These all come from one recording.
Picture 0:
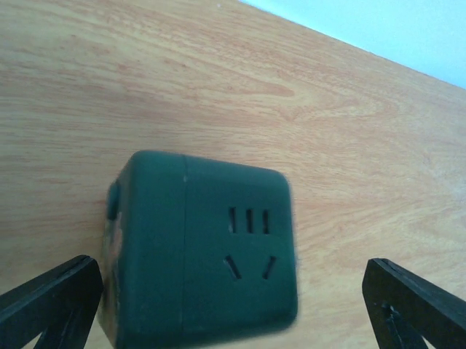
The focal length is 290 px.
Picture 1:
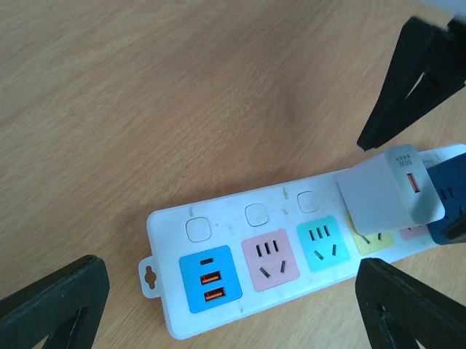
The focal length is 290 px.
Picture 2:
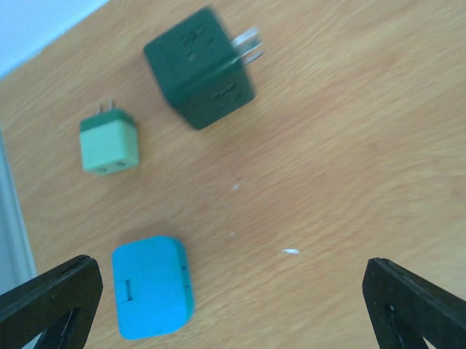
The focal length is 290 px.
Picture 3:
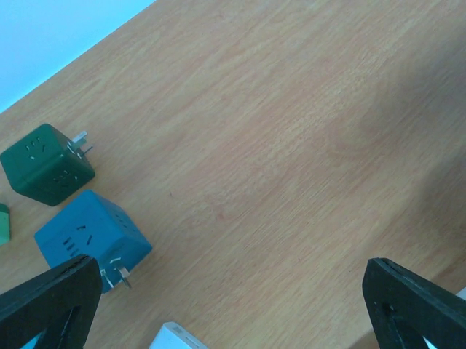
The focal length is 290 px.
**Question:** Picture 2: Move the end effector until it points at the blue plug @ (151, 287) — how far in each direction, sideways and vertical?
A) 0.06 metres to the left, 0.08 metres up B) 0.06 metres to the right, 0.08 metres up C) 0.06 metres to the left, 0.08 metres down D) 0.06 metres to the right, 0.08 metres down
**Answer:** C

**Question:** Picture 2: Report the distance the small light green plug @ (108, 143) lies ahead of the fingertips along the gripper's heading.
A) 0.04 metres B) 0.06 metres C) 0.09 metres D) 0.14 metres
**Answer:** D

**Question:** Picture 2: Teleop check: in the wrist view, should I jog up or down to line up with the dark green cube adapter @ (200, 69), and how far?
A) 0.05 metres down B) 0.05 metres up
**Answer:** B

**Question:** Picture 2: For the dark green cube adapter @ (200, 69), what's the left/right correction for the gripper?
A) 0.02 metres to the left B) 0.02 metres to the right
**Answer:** A

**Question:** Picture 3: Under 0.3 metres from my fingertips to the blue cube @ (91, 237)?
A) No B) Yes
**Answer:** B

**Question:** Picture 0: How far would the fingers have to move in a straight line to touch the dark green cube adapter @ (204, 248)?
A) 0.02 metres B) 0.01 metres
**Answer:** A

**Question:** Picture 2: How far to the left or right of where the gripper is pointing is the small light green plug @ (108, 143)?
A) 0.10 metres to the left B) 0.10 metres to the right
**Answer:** A

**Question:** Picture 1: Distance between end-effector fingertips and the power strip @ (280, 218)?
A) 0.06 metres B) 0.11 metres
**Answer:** B

